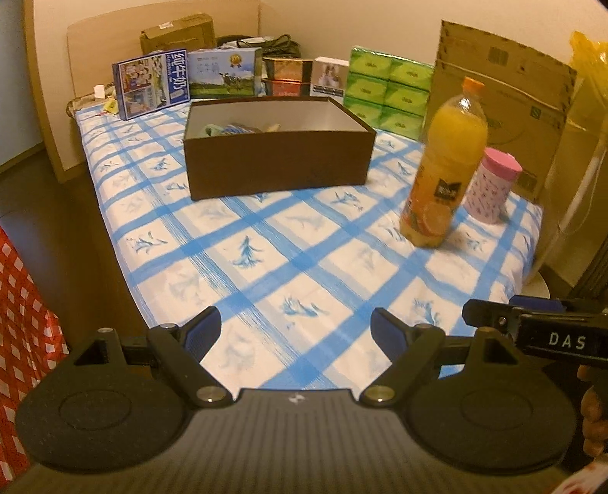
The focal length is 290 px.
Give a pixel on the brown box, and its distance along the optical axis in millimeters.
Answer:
[277,159], 470 millimeters

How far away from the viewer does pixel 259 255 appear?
1.304 ft

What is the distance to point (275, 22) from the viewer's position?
153.1 centimetres

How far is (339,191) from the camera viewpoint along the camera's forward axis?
534mm

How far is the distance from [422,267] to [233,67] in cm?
96.4

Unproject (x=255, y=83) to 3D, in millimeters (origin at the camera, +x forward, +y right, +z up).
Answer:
(954, -180, 622)

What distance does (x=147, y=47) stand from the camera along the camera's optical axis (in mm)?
1139

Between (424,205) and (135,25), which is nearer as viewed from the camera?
(424,205)

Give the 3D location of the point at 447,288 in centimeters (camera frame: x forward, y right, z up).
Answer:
(37.5, 20.7, -6.1)

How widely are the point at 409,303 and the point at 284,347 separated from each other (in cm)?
17.2

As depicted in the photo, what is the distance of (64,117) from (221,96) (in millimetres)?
1118

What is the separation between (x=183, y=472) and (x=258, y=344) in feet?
0.901

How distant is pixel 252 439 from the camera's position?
0.045m

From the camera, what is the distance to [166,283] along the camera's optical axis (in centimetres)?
34.4

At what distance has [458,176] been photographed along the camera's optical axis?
13.82 inches

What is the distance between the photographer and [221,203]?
476mm

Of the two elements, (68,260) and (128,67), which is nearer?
(128,67)

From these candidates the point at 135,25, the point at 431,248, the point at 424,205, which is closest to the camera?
the point at 424,205
